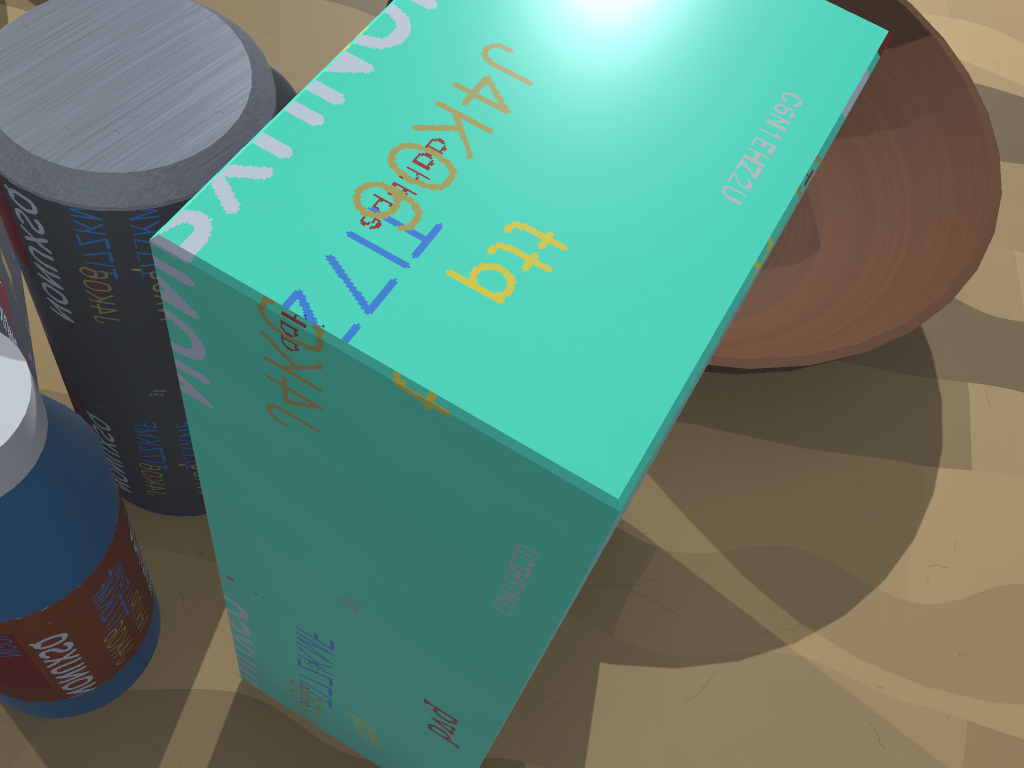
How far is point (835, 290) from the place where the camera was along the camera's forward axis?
0.35m

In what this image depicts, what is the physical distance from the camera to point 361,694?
229mm

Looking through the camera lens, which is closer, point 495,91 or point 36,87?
point 495,91

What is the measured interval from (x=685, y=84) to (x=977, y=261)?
0.20 metres

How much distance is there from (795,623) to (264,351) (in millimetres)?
215

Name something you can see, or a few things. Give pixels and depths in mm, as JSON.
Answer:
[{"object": "can", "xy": [104, 186], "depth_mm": 184}]

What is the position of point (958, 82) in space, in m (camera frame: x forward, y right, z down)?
(0.361, 0.144, -0.098)

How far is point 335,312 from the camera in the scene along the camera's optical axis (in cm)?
12.5

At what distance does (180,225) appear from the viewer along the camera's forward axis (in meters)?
0.13

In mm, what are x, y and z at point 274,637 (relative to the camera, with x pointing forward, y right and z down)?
(230, -49, 52)

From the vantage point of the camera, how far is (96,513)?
0.681 feet

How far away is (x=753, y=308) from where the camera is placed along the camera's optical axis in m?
0.35

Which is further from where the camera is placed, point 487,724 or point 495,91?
point 487,724

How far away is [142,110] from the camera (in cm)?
19.1

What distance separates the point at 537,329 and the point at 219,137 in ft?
0.29

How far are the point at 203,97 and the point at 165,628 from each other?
14.4 cm

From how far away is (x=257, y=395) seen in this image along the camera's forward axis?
144 mm

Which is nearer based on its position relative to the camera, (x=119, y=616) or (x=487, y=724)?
(x=487, y=724)
